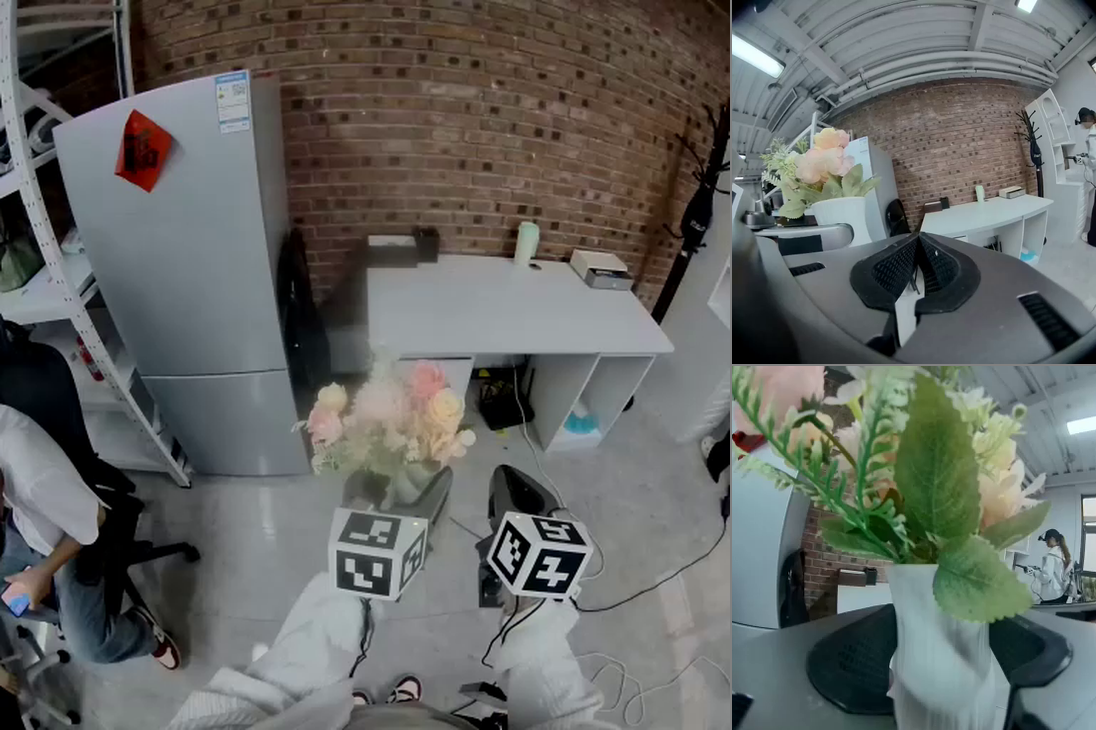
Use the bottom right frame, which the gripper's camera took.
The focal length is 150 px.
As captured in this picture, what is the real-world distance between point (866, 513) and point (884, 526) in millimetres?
12

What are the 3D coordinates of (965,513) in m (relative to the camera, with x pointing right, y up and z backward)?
(0.022, 0.015, -0.060)

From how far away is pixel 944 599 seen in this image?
64 mm

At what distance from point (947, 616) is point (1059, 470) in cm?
347.0

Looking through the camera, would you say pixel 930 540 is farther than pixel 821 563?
No

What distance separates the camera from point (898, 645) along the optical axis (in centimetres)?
8.4

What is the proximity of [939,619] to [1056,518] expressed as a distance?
3.14m

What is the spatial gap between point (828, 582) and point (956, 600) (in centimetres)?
128.2

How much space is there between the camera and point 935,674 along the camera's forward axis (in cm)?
7.1

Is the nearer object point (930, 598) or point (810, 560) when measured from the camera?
point (930, 598)

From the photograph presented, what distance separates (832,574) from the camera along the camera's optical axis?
112.5 centimetres

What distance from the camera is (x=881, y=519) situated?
0.08 metres

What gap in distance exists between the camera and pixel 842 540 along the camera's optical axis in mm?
82

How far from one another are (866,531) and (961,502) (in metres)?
0.05

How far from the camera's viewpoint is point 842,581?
1048 mm

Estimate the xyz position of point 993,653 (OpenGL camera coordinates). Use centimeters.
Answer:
(4.6, -6.6, -7.4)

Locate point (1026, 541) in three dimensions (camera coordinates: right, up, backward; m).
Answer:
(1.329, 0.057, -1.474)

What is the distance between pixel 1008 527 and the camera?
0.07 metres

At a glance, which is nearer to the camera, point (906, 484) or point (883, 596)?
point (906, 484)

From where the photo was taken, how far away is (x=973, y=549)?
0.190ft
